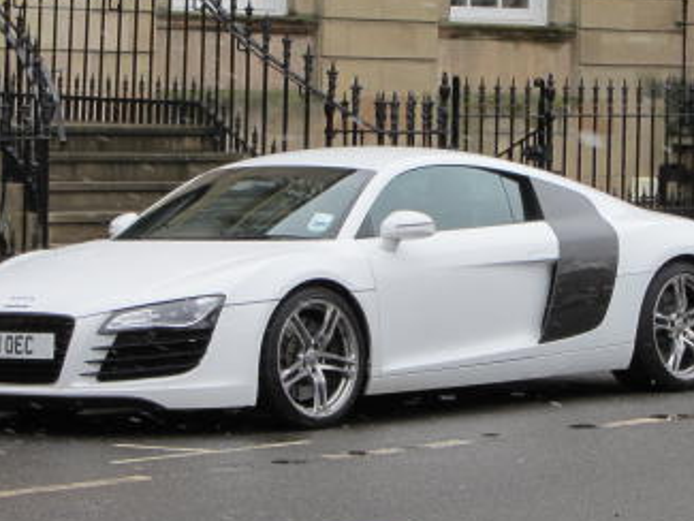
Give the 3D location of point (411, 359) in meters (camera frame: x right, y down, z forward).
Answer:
(0.31, 0.48, 12.10)

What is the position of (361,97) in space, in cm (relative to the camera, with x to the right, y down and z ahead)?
(13, -146, 2234)

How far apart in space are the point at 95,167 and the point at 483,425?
7.40 meters

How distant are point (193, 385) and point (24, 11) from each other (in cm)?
778

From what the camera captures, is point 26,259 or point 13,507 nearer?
point 13,507

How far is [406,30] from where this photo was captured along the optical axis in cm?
2284

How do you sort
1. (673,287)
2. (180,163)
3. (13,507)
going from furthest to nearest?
(180,163) → (673,287) → (13,507)

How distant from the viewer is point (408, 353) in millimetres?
12091

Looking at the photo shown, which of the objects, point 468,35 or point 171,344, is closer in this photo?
point 171,344

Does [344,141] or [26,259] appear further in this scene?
[344,141]

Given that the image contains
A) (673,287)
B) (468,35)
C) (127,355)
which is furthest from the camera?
(468,35)

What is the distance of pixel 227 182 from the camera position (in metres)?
12.9

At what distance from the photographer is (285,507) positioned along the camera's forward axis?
30.8 ft

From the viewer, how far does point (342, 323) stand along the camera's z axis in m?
11.7

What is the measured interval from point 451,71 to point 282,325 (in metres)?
12.1

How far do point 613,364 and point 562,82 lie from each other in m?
11.1

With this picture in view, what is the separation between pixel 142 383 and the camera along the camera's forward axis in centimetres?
1117

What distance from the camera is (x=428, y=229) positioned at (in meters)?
12.0

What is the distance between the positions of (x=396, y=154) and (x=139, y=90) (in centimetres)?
777

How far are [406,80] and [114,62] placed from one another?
335 cm

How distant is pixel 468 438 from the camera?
11534 mm

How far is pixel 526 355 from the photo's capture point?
12613 mm

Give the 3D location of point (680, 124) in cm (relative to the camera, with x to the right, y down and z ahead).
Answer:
(310, -126, 2331)
